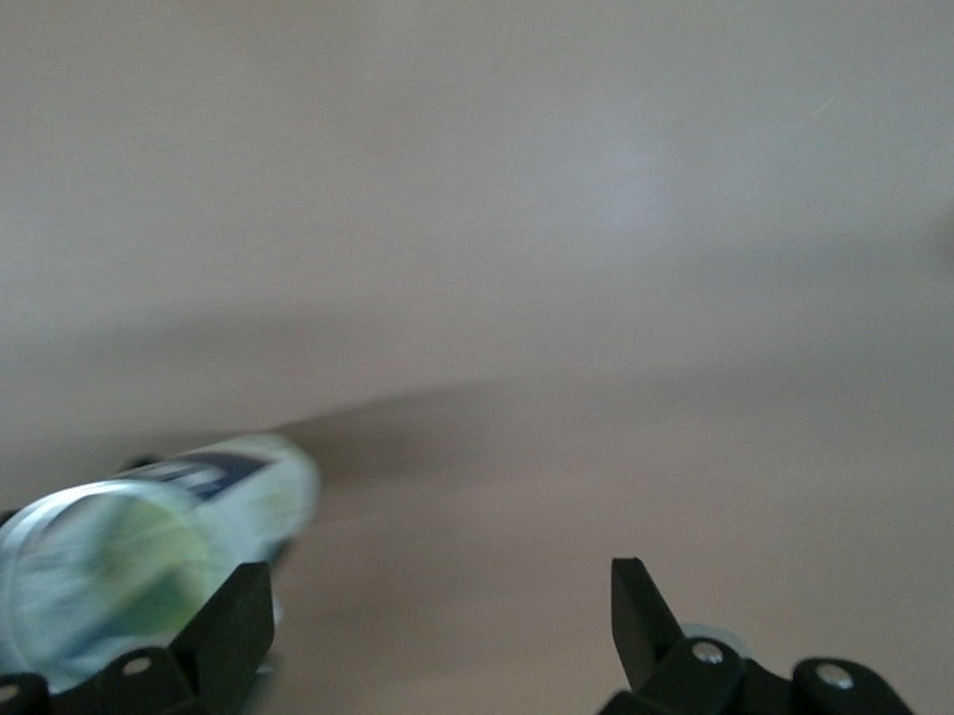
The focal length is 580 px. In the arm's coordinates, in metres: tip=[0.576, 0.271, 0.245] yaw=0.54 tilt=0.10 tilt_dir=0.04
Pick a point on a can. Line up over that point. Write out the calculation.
Can: pixel (94, 604)
Spot straight below the gripper: (430, 389)
Offset right in the image ≈ -0.130 m
Offset up in the image ≈ -0.038 m
Image right, in the arm's axes = (cos(yaw), sin(yaw)) = (cos(0.54), sin(0.54)) = (0.858, 0.514)
Image up, in the arm's axes = (-sin(yaw), cos(yaw)) = (-0.514, 0.858)
Move = offset right × image right + offset up × image up = -0.130 × (0.858, 0.514) + (-0.038) × (-0.514, 0.858) = (-0.092, -0.099) m
New position = tip + move = (0.576, 0.271) + (-0.092, -0.099) = (0.484, 0.172) m
Length of the move = √((-0.092)² + (-0.099)²) = 0.135 m
Lined up to begin with (within 0.02 m)? 0.135 ≥ 0.02, so no
